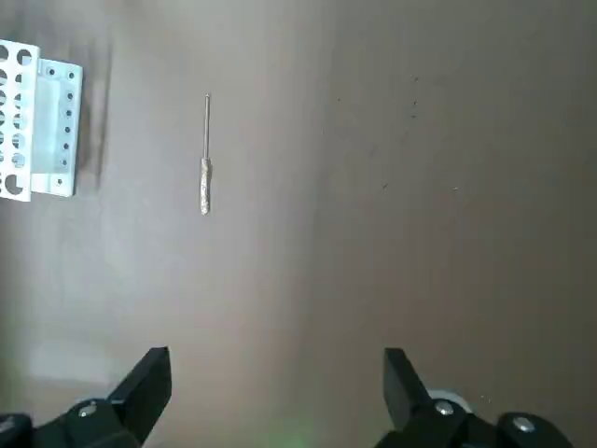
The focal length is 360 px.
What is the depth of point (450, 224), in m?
0.583
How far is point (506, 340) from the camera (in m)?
0.603
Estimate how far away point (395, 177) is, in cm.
57.9
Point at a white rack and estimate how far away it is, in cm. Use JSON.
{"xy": [32, 167], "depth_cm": 51.8}
